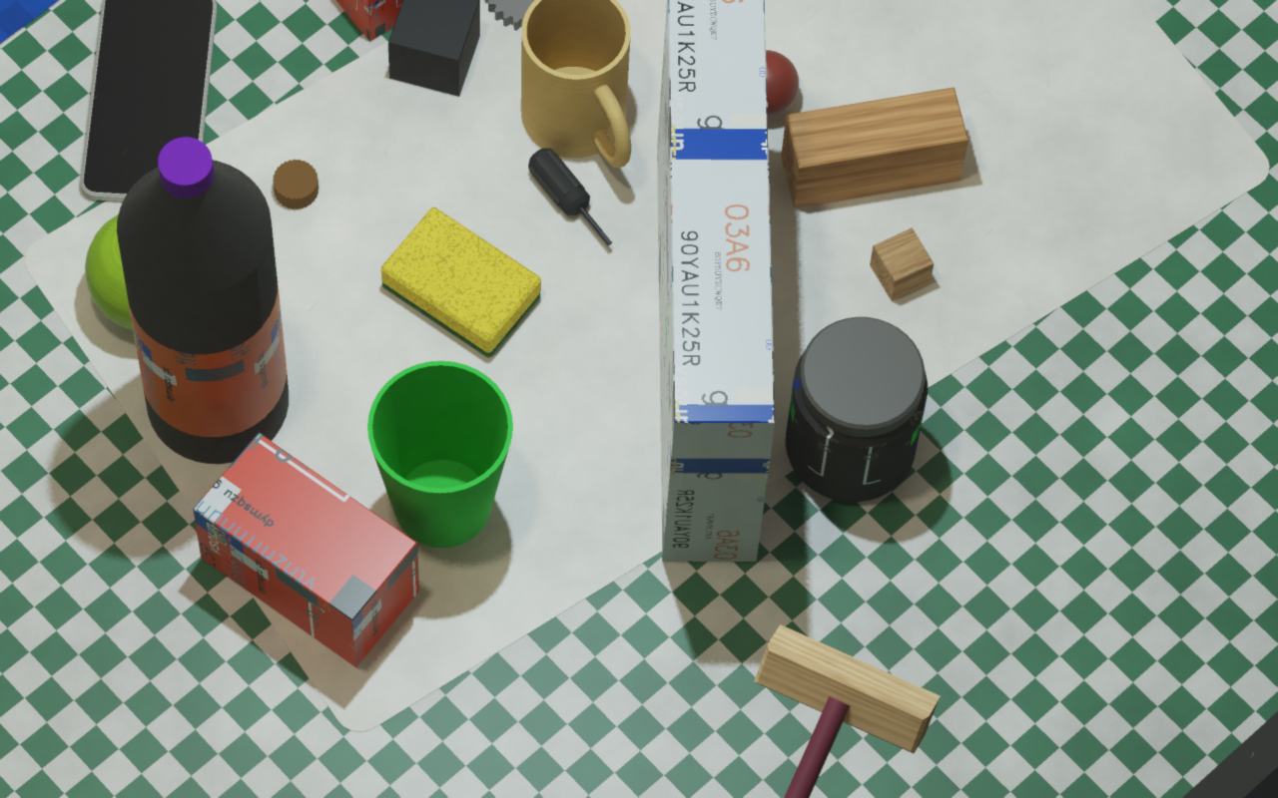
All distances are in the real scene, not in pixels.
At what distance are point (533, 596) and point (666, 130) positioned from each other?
0.961ft

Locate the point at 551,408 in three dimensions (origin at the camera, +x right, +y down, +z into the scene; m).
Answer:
(-0.054, 0.006, 2.726)

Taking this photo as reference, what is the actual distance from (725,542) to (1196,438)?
1.009 feet

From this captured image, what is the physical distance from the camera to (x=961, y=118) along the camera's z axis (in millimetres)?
2757

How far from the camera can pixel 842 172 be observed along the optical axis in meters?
2.76

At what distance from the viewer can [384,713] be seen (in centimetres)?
263.8

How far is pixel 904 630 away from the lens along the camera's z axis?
2.67 meters

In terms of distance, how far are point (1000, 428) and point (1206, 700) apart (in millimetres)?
214

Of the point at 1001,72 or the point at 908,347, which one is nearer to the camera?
the point at 908,347

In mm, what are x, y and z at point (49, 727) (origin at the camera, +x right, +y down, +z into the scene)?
(-351, 196, 2629)

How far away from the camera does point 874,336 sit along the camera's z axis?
2.63 meters

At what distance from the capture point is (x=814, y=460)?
2665mm

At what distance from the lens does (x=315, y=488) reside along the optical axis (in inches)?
103.01

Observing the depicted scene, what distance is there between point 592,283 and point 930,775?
382 mm

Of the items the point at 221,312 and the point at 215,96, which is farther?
the point at 215,96

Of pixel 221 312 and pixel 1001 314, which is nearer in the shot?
pixel 221 312

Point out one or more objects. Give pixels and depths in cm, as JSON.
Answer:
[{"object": "sponge", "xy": [460, 281], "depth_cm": 273.2}, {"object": "bottle", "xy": [204, 303], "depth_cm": 250.4}]

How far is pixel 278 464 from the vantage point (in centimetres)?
262.2
